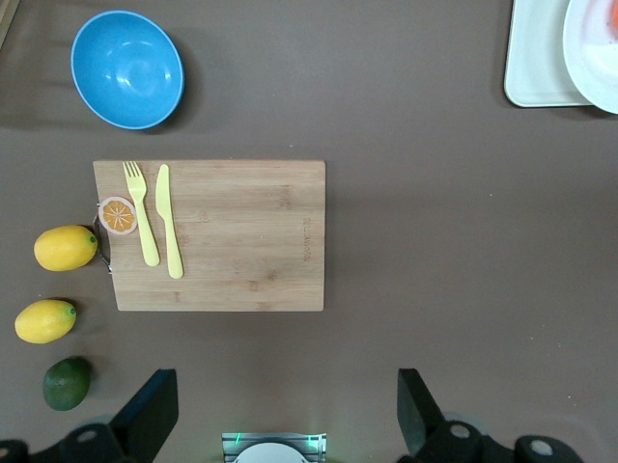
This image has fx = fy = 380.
Q1. Is it the case that the spot at pixel (395,375) lies farther from the camera than the spot at pixel (287,149)? Reply YES or NO.
A1. YES

Q2. Is it the case that the spot at pixel (43,255) lies farther from the camera than the spot at pixel (192,396)? Reply YES or NO.
A2. NO

Q3. Is it the case that the spot at pixel (495,30) lies farther from the camera than the spot at pixel (217,297)? Reply YES or NO.
A3. NO

Q4. distance camera the spot at pixel (475,113)
(in cm) Reply in plain English.
A4. 52.5 cm.

Q5. What's the distance between the spot at pixel (287,149) and the spot at pixel (43,255)? (in cm) Reply in plain English.
A5. Approximately 37.1 cm.

Q6. What is the direct line distance between the spot at pixel (475,113) and the spot at pixel (217,297)? (in cm) Reply in plain English.
A6. About 47.1 cm, straight-line.

